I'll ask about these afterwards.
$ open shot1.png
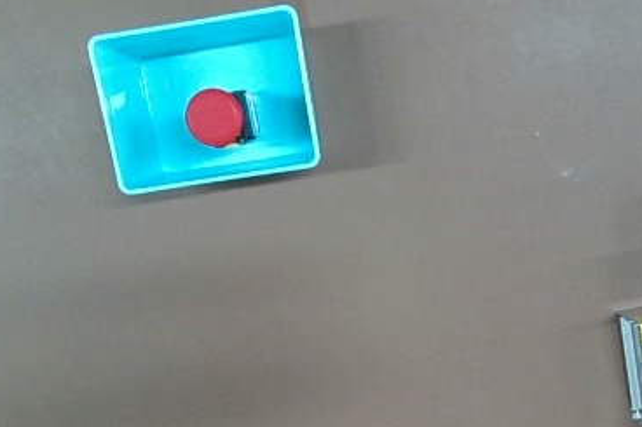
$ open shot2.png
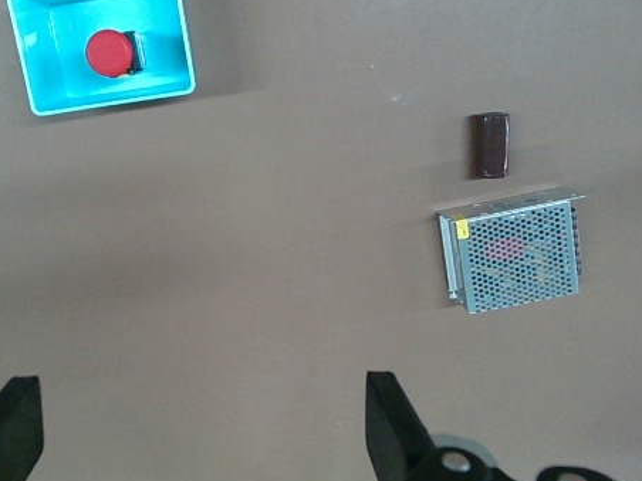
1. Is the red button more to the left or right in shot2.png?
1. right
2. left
2. left
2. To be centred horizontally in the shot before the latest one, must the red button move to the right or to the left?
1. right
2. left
1. right
